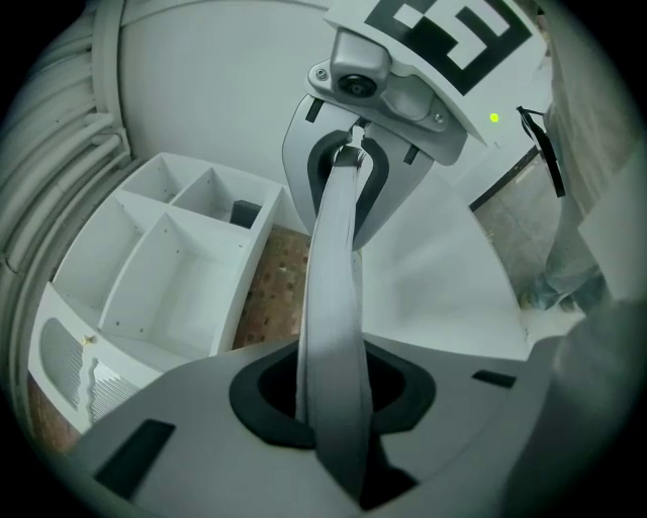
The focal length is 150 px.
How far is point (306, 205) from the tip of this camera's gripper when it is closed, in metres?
0.097

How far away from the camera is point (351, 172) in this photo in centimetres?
11.5

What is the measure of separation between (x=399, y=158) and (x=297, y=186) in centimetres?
7.3

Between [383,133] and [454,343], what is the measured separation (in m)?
0.417

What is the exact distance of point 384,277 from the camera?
0.595 meters

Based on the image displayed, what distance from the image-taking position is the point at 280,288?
26.66 inches

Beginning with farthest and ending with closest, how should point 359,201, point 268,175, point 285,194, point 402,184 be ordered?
point 268,175 > point 285,194 > point 359,201 > point 402,184

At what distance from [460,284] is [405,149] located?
37.3 centimetres

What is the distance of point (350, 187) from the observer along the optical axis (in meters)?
0.111

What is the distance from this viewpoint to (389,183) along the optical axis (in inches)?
3.62

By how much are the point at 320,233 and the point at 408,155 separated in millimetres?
76

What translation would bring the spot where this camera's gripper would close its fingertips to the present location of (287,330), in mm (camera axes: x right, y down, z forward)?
(-171, 254, 489)

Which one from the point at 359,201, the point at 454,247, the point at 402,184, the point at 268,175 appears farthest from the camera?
the point at 268,175

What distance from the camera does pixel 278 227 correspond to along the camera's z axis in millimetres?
794

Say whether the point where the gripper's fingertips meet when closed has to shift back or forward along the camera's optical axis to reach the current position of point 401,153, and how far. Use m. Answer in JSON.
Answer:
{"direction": "back", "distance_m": 0.031}

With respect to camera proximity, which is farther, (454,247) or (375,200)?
(454,247)

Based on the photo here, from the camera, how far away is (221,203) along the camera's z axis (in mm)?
633

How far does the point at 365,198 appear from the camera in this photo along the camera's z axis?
0.353 ft

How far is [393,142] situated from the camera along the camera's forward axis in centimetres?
7.6

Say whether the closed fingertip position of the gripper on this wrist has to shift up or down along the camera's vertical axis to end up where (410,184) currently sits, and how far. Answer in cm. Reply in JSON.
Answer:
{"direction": "up", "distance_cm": 10.2}

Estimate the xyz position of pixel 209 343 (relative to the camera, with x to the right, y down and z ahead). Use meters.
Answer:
(-0.397, 0.294, 0.407)

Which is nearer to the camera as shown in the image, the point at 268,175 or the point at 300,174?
the point at 300,174

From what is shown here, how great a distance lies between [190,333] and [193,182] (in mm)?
531

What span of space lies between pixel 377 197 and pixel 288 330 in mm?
642

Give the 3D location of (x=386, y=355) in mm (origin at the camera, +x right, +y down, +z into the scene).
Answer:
(32, 53, 71)

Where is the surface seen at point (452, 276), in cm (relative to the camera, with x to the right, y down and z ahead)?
(31.8, 4.9, 32.3)

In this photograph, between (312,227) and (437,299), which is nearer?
(312,227)
